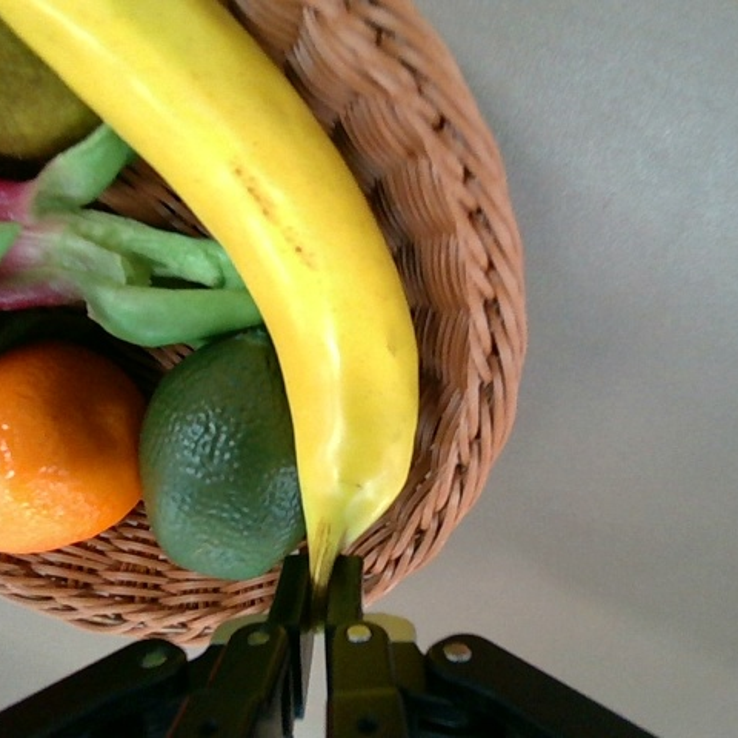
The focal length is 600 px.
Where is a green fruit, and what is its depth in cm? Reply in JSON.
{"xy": [216, 437], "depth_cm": 17.4}
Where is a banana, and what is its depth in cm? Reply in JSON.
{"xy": [171, 73], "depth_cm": 13.3}
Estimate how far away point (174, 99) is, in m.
0.13
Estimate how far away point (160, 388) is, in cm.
18.6
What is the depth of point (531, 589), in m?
0.28
